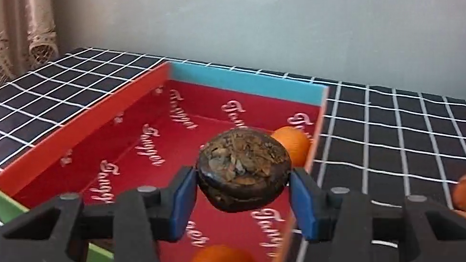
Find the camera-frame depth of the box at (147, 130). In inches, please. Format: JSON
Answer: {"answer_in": 13.2}
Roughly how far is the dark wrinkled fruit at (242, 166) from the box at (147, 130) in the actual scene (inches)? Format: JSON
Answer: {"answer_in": 9.0}
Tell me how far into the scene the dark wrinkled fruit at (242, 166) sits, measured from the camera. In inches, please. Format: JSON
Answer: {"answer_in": 5.0}
